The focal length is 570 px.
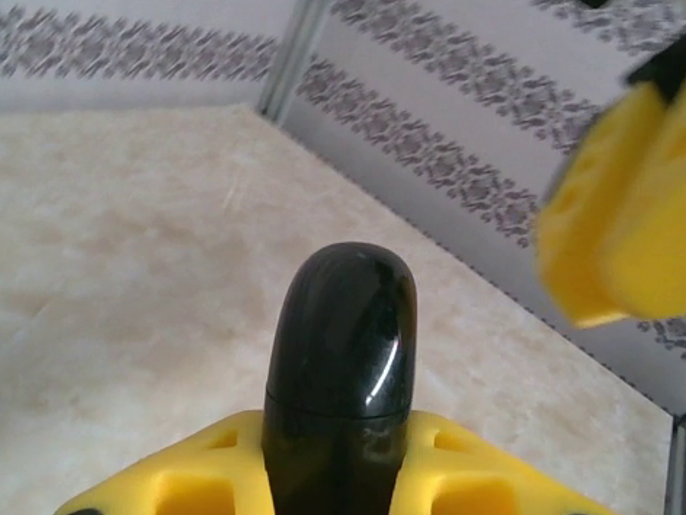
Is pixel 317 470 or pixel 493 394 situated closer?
pixel 317 470

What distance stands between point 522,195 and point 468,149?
0.096 metres

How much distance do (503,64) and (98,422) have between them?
634 mm

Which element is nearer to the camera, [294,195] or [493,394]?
[493,394]

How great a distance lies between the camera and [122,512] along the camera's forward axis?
0.062m

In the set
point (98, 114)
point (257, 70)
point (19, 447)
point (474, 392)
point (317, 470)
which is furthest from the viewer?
point (257, 70)

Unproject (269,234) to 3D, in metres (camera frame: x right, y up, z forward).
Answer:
(-0.077, 0.024, 0.601)

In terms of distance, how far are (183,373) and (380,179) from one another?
53.4 centimetres

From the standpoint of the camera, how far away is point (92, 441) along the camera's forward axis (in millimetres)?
331

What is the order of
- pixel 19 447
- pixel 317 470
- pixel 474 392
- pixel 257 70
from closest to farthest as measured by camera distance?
pixel 317 470, pixel 19 447, pixel 474 392, pixel 257 70

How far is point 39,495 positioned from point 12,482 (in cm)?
1.6

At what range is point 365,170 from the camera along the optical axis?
87.7 centimetres

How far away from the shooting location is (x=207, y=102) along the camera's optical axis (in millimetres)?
818

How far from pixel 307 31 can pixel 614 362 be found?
63.7 centimetres

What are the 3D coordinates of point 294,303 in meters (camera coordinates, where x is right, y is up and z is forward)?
(-0.007, -0.006, 0.081)

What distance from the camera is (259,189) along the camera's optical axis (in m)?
0.672

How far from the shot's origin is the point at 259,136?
31.42 inches

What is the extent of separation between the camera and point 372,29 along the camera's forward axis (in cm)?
81.7

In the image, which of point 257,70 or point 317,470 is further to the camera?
point 257,70

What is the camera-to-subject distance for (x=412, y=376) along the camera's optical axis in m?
0.081

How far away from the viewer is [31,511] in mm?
287

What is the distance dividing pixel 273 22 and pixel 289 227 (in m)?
0.367

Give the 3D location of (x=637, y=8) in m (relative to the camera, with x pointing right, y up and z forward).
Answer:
(0.334, 0.283, 0.644)
